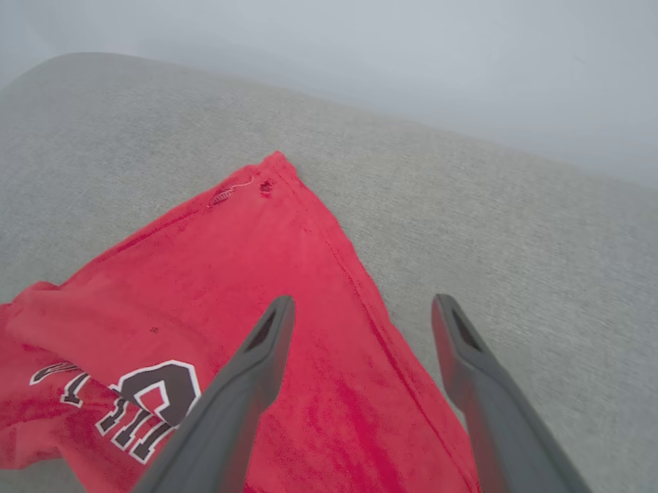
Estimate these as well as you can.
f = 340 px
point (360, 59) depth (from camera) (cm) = 46
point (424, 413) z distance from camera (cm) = 21
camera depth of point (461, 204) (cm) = 29
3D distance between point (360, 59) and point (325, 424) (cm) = 45
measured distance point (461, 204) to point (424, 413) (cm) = 17
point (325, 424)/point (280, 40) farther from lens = point (280, 40)
